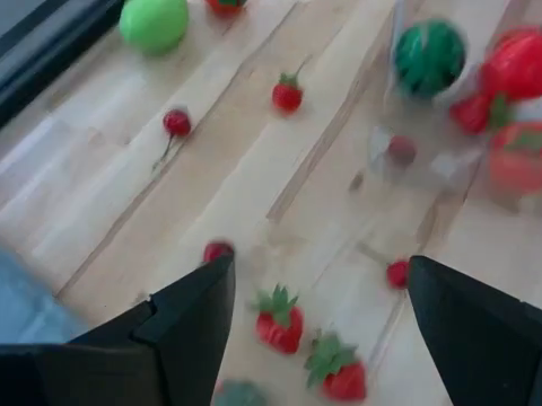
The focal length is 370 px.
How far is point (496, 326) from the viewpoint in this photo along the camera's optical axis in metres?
0.066

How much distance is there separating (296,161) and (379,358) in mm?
164

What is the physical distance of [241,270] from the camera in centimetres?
27.4

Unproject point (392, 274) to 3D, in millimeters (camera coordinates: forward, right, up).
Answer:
(263, 89, -53)

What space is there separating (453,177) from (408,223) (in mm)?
61

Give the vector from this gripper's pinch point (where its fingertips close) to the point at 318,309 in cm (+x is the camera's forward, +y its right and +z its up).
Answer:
(15.5, 1.9, -5.7)

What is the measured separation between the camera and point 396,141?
29.9 cm

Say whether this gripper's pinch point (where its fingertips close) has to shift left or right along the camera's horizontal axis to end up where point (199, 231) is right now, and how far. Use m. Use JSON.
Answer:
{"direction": "left", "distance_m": 0.071}

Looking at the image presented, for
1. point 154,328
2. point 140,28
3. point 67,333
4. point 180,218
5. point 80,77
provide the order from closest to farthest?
point 154,328 → point 67,333 → point 180,218 → point 140,28 → point 80,77

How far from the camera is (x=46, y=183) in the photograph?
0.299m

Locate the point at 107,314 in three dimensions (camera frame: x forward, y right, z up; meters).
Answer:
(0.262, -0.115, -0.079)

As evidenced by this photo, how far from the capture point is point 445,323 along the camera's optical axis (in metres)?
0.083

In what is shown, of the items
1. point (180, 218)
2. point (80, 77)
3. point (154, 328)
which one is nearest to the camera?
point (154, 328)

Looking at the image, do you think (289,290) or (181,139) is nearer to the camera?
(289,290)

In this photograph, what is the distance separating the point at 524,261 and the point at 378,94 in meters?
0.187

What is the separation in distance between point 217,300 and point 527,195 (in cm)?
31.3

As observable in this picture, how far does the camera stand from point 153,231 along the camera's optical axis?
28.5 cm

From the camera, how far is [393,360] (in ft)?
0.821

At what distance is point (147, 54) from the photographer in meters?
0.348

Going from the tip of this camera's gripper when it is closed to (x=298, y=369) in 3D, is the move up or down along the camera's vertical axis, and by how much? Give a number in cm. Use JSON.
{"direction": "down", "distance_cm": 9.4}

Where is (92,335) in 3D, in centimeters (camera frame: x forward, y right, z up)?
(6.3, -3.0, -2.2)

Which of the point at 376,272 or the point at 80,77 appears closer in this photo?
the point at 376,272

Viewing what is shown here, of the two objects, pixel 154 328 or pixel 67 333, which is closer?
pixel 154 328

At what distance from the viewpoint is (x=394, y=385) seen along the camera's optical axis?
24.5 centimetres

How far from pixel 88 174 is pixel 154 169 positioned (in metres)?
0.052

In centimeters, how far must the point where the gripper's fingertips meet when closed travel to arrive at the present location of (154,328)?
5.8

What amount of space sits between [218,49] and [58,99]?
0.490 feet
